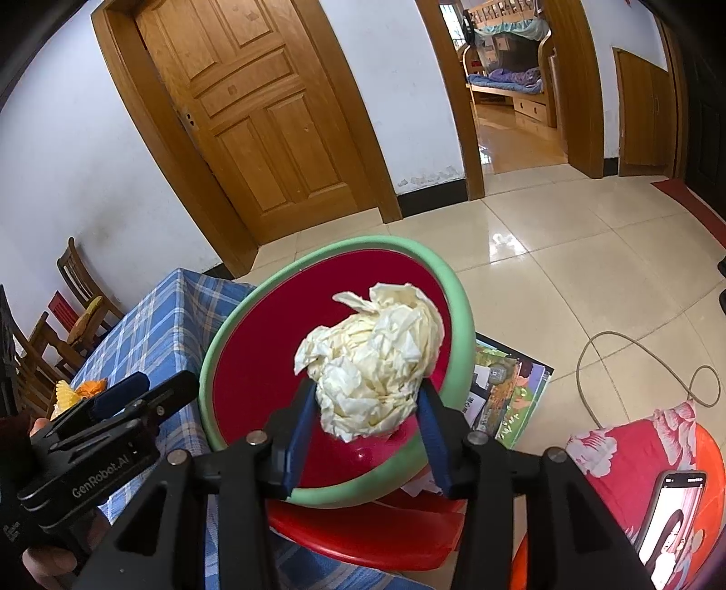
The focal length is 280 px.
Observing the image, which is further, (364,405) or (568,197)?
(568,197)

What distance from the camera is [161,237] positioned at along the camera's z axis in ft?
3.970

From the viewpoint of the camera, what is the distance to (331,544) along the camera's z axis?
0.460 feet

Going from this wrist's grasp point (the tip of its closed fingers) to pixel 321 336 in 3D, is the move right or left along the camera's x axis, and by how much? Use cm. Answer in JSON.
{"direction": "left", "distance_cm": 1.9}

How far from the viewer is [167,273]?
1.395 metres

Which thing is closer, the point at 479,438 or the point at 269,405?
the point at 479,438

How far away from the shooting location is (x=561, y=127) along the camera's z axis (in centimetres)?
124.6

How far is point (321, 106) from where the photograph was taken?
1038 mm

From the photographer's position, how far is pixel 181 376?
0.445 feet

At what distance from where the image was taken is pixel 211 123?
1027mm

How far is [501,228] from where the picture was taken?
3.382 feet

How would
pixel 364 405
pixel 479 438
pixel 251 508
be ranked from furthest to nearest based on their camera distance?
1. pixel 364 405
2. pixel 479 438
3. pixel 251 508

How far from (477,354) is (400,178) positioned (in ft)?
3.271

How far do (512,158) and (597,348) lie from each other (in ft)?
4.956

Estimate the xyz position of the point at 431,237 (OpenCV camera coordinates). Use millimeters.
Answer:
(288, -334, 1132)

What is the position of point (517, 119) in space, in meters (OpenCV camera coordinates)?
(1.704, -2.172, 2.161)

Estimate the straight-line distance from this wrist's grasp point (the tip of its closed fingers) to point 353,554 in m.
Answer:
0.121

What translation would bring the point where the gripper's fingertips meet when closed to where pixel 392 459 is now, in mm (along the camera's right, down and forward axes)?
(15, 45, 14)

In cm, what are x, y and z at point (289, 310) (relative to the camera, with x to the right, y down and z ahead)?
(-8.5, -0.6, 31.4)

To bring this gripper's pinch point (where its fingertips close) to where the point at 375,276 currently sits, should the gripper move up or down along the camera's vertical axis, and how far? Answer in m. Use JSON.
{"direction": "up", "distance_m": 0.076}

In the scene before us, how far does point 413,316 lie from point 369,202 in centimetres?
146.3

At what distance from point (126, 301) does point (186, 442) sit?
2.072 m

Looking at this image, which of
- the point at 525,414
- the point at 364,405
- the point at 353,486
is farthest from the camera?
the point at 525,414

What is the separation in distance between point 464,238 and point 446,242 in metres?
0.083

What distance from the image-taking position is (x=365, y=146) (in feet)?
3.342

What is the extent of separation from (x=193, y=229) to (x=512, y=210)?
62.35 inches
